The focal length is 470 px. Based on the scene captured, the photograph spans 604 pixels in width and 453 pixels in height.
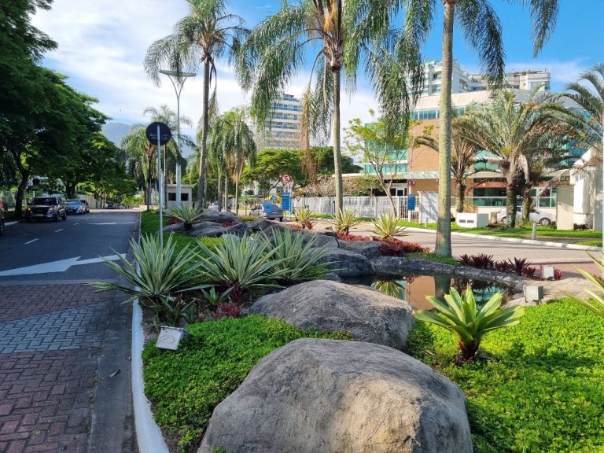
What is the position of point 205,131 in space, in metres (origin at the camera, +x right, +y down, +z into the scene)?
(-4.45, -4.37, 21.77)

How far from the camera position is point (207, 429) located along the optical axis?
3.20m

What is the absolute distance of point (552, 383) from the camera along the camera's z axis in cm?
370

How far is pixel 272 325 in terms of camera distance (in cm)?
508

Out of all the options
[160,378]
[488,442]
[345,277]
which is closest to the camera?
[488,442]

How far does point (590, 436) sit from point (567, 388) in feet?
2.16

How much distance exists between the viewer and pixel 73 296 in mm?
8297

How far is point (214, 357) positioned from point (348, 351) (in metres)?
1.47

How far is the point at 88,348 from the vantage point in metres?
5.59

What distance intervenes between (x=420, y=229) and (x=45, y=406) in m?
25.5

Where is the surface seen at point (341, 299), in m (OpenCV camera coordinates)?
(0.45, 0.83, 5.39)

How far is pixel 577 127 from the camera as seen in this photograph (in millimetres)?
20703

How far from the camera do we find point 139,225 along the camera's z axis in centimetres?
2641

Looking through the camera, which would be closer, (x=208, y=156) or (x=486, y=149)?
(x=486, y=149)

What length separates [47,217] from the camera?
28.8 m

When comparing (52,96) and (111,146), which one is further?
(111,146)

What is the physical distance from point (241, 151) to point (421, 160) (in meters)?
21.0

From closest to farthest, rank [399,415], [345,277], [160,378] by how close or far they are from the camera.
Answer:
[399,415] < [160,378] < [345,277]

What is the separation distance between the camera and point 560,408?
325cm

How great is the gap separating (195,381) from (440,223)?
10205mm

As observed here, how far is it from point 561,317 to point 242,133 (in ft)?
132

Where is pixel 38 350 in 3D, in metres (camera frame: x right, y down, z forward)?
(-3.06, 1.44, 5.48)
